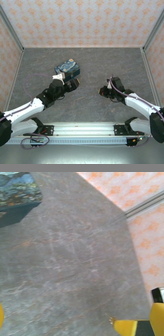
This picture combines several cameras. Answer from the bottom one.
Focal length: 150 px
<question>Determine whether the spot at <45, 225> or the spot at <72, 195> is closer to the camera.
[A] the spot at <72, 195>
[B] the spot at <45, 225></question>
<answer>B</answer>
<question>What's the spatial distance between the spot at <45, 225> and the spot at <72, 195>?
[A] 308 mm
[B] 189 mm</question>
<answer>B</answer>
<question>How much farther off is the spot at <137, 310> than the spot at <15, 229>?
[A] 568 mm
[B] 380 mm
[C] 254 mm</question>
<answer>C</answer>
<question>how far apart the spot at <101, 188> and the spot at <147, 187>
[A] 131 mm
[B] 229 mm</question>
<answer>B</answer>
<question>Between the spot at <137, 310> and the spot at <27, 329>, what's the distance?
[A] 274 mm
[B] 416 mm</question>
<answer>B</answer>
